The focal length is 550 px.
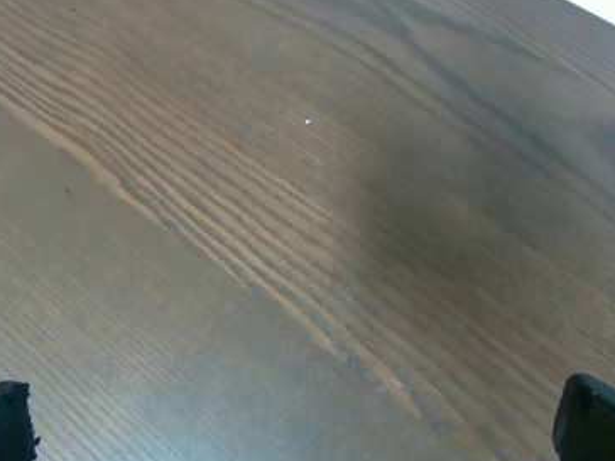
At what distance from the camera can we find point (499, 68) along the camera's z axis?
445 mm

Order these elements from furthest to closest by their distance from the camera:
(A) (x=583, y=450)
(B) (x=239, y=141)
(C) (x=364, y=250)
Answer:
(B) (x=239, y=141) → (C) (x=364, y=250) → (A) (x=583, y=450)

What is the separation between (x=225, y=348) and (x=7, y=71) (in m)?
0.291

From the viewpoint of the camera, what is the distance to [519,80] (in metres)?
0.441

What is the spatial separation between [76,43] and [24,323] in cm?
23.3

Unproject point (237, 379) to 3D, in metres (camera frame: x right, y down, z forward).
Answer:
(-0.046, 0.097, 0.361)

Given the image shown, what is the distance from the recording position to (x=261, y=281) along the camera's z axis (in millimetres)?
382

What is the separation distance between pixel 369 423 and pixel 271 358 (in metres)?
0.074

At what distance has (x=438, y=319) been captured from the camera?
37.7cm

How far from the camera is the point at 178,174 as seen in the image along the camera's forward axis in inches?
16.02

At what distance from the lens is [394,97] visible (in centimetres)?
43.3

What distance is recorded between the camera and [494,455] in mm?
351

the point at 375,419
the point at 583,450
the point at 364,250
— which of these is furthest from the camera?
the point at 364,250

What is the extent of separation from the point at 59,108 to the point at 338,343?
0.281 m

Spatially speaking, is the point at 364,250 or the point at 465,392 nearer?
the point at 465,392

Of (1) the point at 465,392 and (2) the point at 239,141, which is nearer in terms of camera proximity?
(1) the point at 465,392

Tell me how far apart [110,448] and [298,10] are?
36.3cm

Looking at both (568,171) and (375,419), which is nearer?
(375,419)

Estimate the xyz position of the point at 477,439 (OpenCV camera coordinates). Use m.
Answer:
(0.106, 0.132, 0.354)

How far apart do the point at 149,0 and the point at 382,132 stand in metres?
0.232

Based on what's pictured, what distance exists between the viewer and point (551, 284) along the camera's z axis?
38.8 cm

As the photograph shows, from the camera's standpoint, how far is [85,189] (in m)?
0.401

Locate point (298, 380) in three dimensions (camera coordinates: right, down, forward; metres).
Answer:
(-0.007, 0.098, 0.361)
